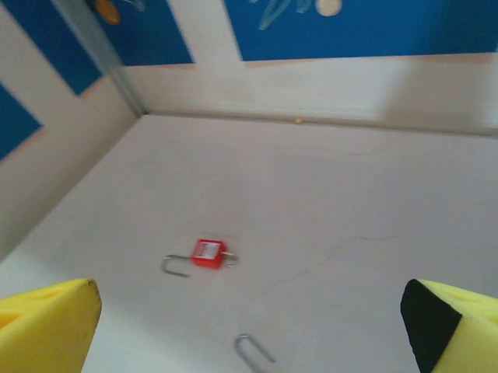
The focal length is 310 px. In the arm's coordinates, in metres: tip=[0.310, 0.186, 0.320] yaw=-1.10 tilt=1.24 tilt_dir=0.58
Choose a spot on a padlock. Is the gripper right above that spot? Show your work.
Padlock: pixel (210, 252)
Going straight down, the gripper lands: below the image
Error right in the image ≈ -0.147 m
Error up in the image ≈ 0.204 m
Image right, in the arm's axes = (cos(yaw), sin(yaw)) = (cos(-1.10), sin(-1.10)) = (0.454, -0.891)
Image up, in the arm's axes = (-sin(yaw), cos(yaw)) = (0.891, 0.454)
Move = error right × image right + error up × image up = -0.147 × (0.454, -0.891) + 0.204 × (0.891, 0.454) = (0.115, 0.224) m
Target = tip + move = (0.310, 0.186) + (0.115, 0.224) = (0.425, 0.410) m
Length of the move = √(0.115² + 0.224²) = 0.252 m
Lined up (within 0.02 m)? 0.252 ≥ 0.02, so no
